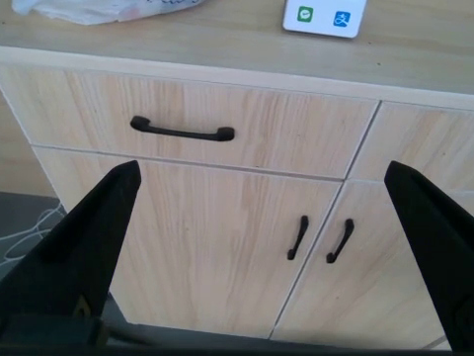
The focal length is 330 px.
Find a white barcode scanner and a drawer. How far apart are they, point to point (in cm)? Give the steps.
White barcode scanner: pixel (331, 18), depth ≈ 40.3 cm
Drawer: pixel (299, 130), depth ≈ 40.0 cm
Offset in the image plane ≈ 14.2 cm
Depth offset = 40.3 - 40.0 = 0.3 cm
Distance = √(offset in the image plane² + depth offset²) = √(14.2² + 0.3²) = 14.2 cm
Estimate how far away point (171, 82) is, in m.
0.364
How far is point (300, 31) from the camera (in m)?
0.415
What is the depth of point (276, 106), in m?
0.377
